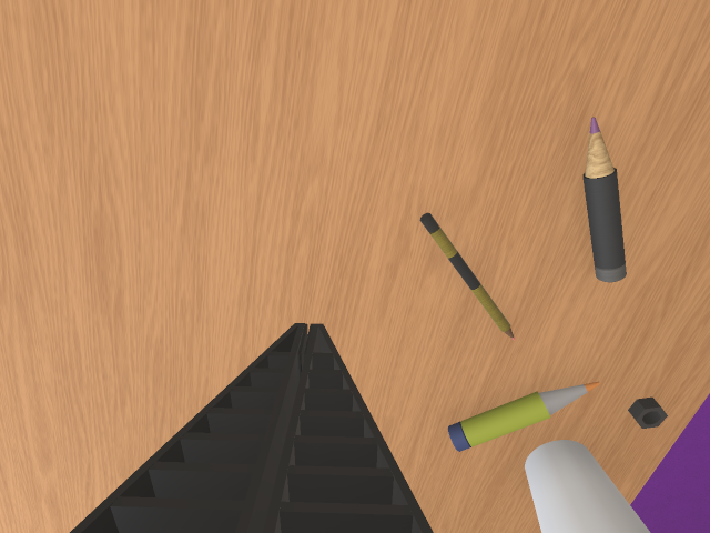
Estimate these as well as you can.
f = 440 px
quick q: point (708, 81) under 10 cm from the cam?
Answer: no
the depth at the cup located at (576, 492), in cm?
Answer: 29 cm
Need depth of the pen located at (466, 273) from the camera. (Unit: cm)
Answer: 27 cm
How much distance lies between the marker located at (604, 210) and the pen located at (466, 273), point to point, in cm?
Answer: 8 cm
Tell me the distance from the viewpoint to the nut located at (647, 412). (Unit: cm)
Answer: 31 cm
